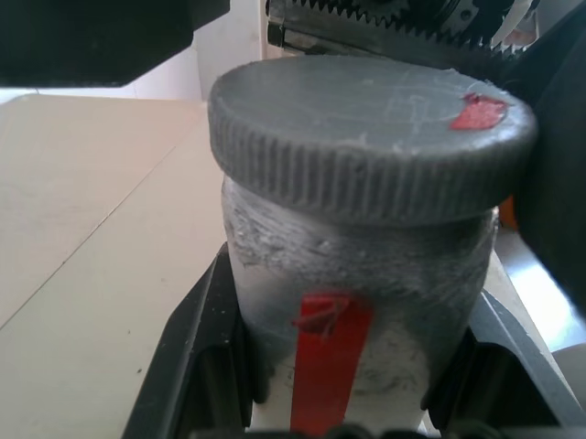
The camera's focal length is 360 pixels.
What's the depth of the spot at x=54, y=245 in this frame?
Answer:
About 32.2 cm.
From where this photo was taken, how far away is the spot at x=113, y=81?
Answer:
Around 7.4 cm.
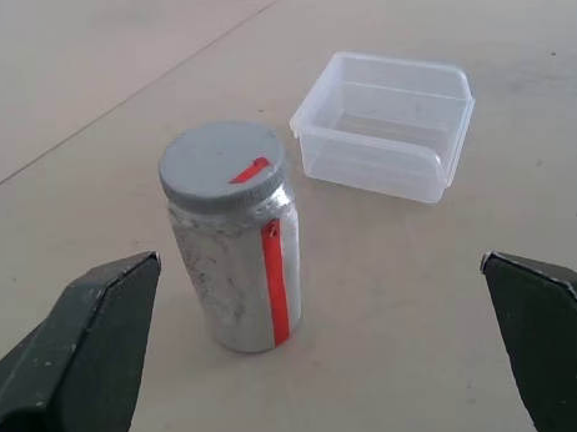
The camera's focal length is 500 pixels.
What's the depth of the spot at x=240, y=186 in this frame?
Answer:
About 17.6 cm.
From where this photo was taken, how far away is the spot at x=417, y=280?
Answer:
Around 26.5 cm.
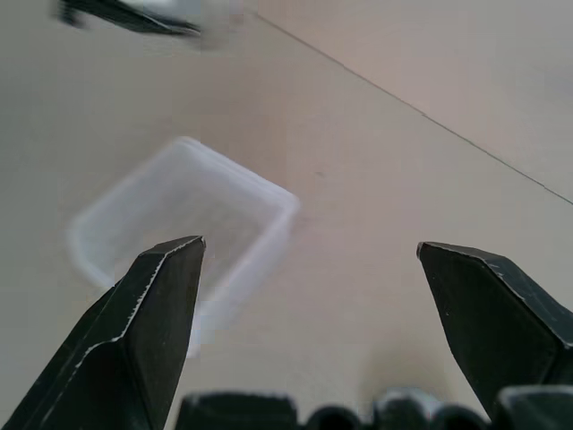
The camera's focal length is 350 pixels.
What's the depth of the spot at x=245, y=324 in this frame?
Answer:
About 22.4 cm.
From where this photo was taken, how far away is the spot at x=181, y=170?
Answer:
Around 28.8 cm.
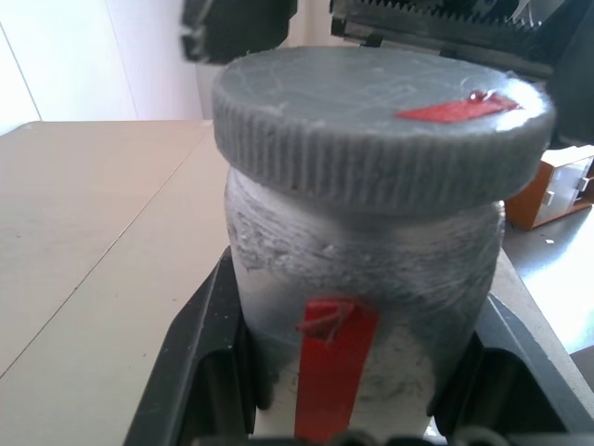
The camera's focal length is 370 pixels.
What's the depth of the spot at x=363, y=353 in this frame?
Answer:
About 5.6 cm.
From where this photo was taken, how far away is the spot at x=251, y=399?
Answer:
Around 6.7 cm.
